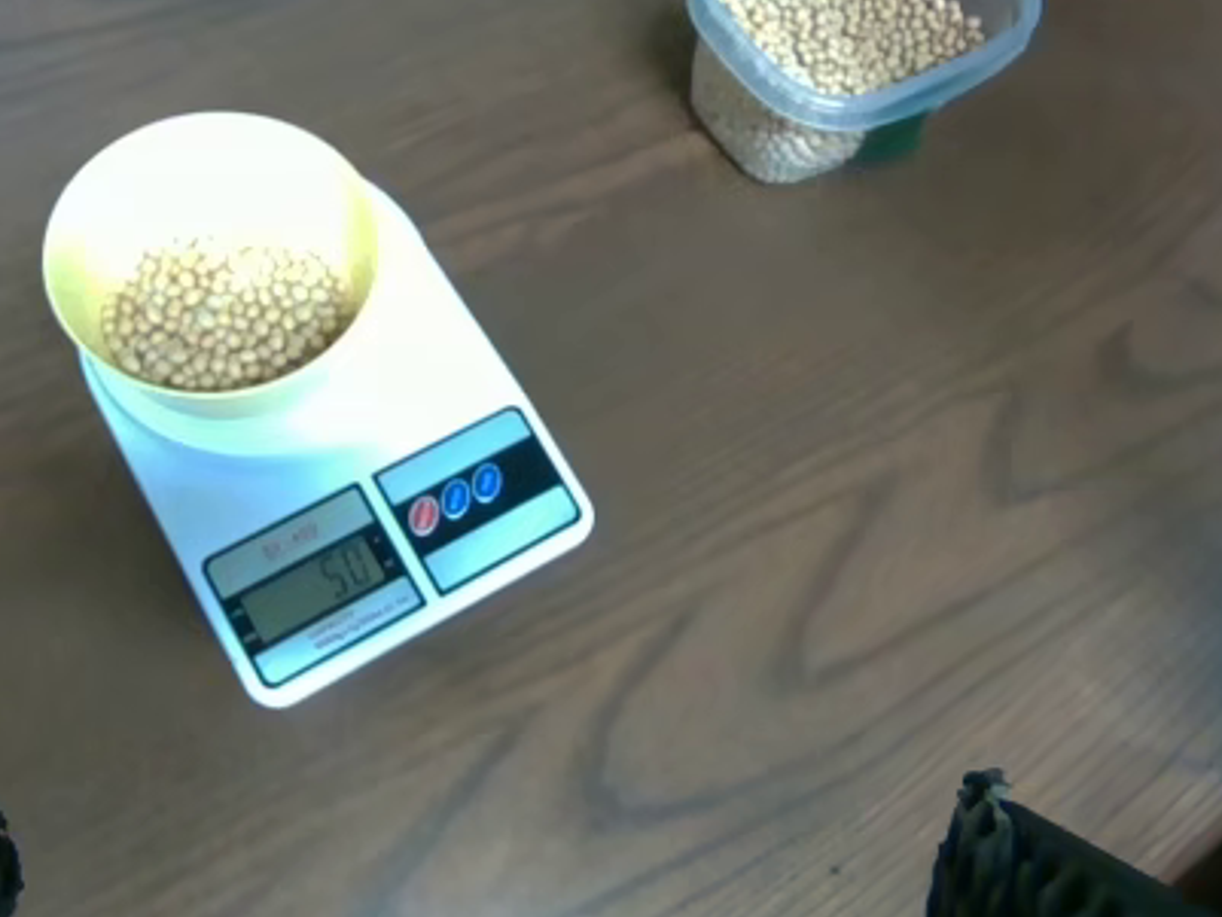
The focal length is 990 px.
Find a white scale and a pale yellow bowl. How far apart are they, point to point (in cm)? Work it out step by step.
White scale: pixel (358, 507), depth ≈ 38.1 cm
Pale yellow bowl: pixel (236, 181), depth ≈ 38.3 cm
Gap across the image ≈ 13.5 cm
Depth gap = 38.3 - 38.1 = 0.2 cm
Total distance = √(gap across the image² + depth gap²) = √(13.5² + 0.2²) = 13.5 cm
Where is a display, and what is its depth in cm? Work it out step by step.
Pixel: (336, 574)
Opposite edges: (250, 622), (374, 555)
Size in the image = √((374 - 250)² + (622 - 555)²) = 141 px
True size ≈ 5.2 cm
Distance = focal length · true size / size in the image = 990 · 5.2 / 141 = 36.5 cm
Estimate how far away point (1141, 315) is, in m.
0.480
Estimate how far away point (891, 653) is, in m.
0.402
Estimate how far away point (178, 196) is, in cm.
38.4
